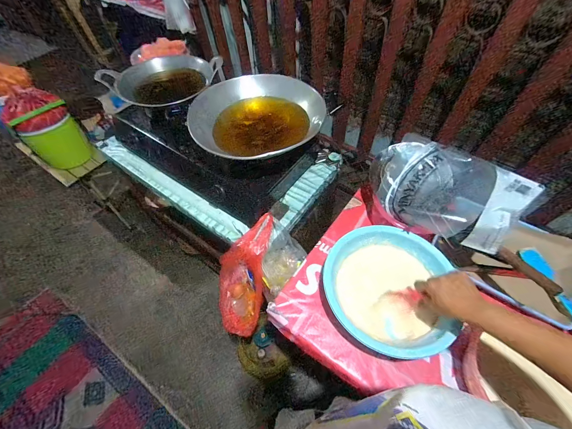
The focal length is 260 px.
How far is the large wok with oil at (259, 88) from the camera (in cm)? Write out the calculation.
Opposite edges: (186, 123), (327, 109)
True size ≈ 43.2 cm
Apparent size = √((327 - 186)² + (123 - 109)²) = 142 px
Distance from the camera = focal length × true size / apparent size = 260 × 43.2 / 142 = 79.1 cm
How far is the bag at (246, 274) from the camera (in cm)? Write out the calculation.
Opposite edges: (265, 213), (248, 337)
True size ≈ 37.9 cm
Apparent size = √((265 - 248)² + (337 - 213)²) = 125 px
Distance from the camera = focal length × true size / apparent size = 260 × 37.9 / 125 = 78.8 cm
